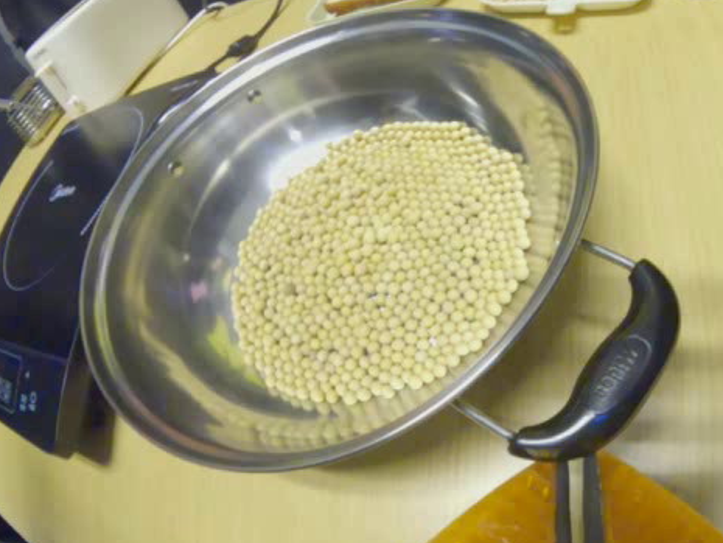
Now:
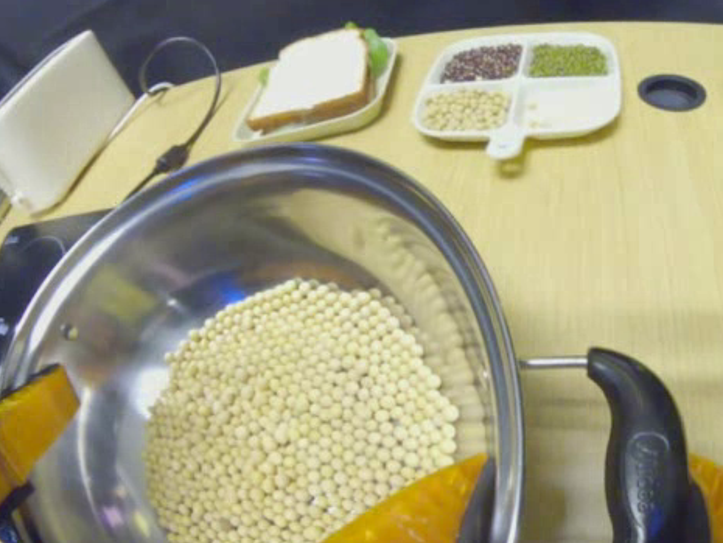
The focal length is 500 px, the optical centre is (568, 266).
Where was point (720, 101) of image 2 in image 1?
out of view
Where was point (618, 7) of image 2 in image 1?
out of view
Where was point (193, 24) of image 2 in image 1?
out of view
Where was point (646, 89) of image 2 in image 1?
out of view
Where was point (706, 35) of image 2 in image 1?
out of view
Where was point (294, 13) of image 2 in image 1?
out of view
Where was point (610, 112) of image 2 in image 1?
out of view
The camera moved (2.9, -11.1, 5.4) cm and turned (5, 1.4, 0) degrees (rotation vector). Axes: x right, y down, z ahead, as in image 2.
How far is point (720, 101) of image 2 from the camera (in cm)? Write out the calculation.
Same point in image 1: out of view, so can't triangulate
Depth by eye: about 38.1 cm
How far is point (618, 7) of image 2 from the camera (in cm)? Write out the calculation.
Same point in image 1: out of view, so can't triangulate
Depth by eye: about 57.8 cm
